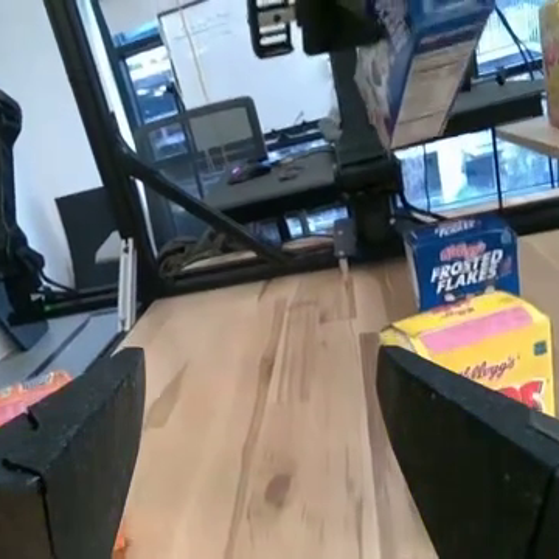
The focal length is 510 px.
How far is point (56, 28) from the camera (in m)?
0.703
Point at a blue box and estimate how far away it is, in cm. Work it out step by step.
Position in the image: (460, 249)
Edge pixels: (412, 270), (516, 251)
Apparent size = √((516 - 412)² + (270 - 251)²) = 106 px
Actual size ≈ 7.7 cm
Depth = focal length × actual size / apparent size = 510 × 7.7 / 106 = 37.0 cm
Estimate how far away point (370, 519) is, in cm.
31.0
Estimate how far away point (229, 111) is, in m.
1.885
